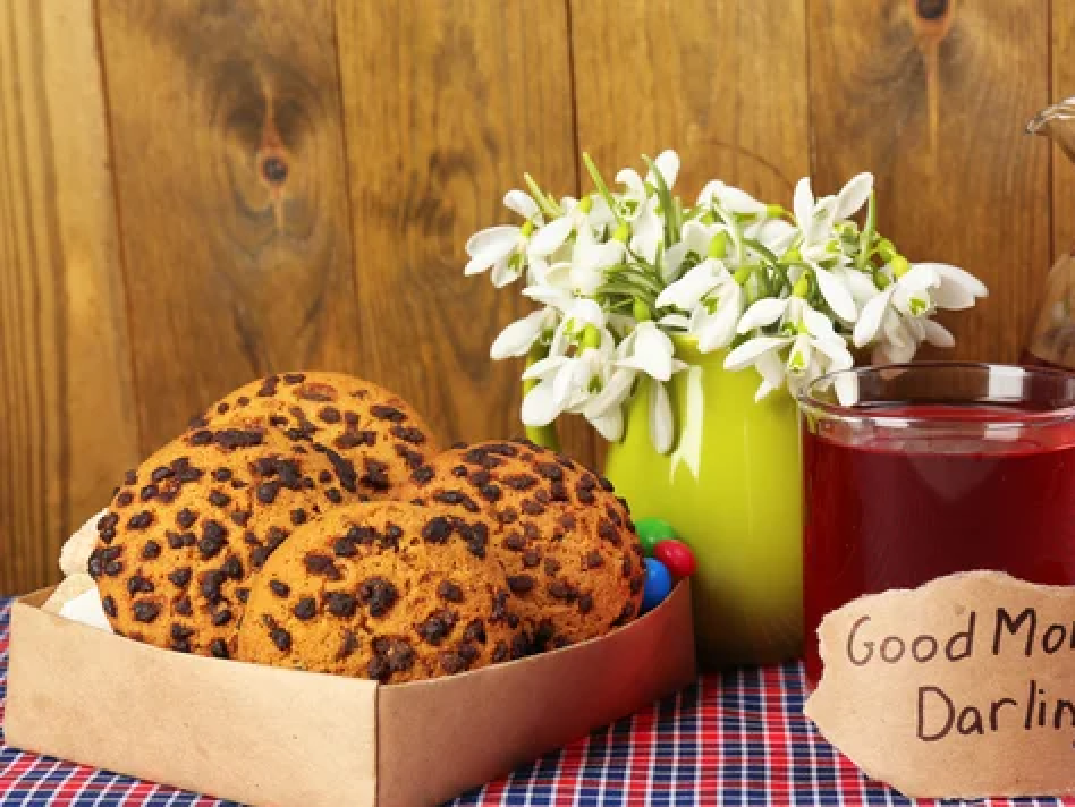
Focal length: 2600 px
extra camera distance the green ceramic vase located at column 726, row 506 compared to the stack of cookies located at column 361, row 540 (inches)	4.1
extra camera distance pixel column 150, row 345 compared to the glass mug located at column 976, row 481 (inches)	7.1
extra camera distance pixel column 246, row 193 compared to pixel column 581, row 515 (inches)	5.4
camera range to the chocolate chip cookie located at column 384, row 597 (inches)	25.3
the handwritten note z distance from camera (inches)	25.9
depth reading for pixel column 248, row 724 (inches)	25.6
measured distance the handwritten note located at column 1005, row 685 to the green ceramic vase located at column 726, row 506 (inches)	5.0
